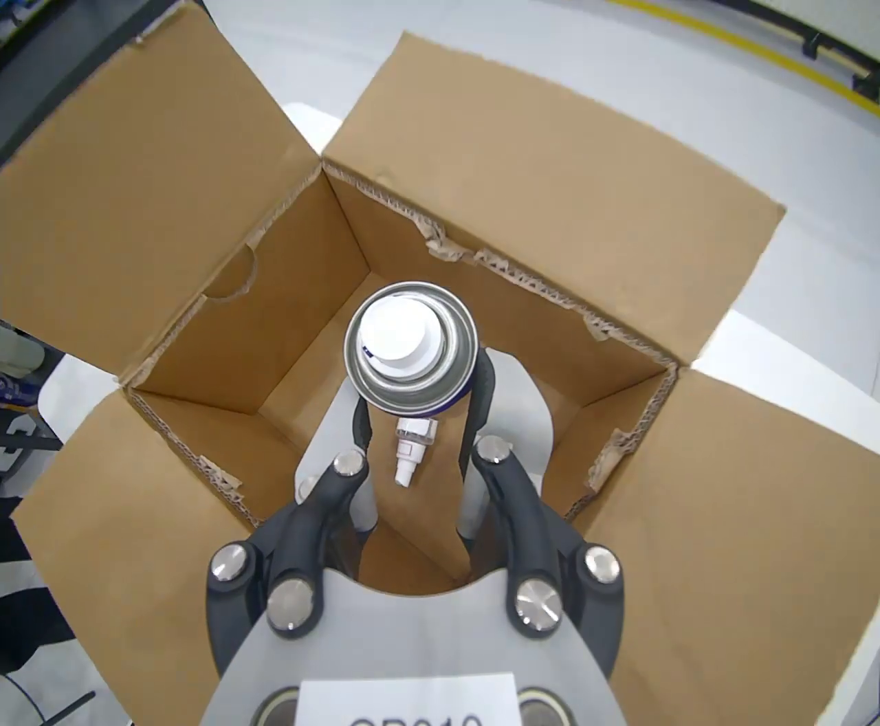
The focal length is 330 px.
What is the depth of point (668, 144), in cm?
20.5
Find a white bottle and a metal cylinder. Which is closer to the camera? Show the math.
White bottle: pixel (416, 434), depth ≈ 31.8 cm
Metal cylinder: pixel (401, 392), depth ≈ 10.0 cm
Comparison: 10.0 < 31.8
Closer to the camera: metal cylinder
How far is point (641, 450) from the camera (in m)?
0.18
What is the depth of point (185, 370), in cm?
26.9
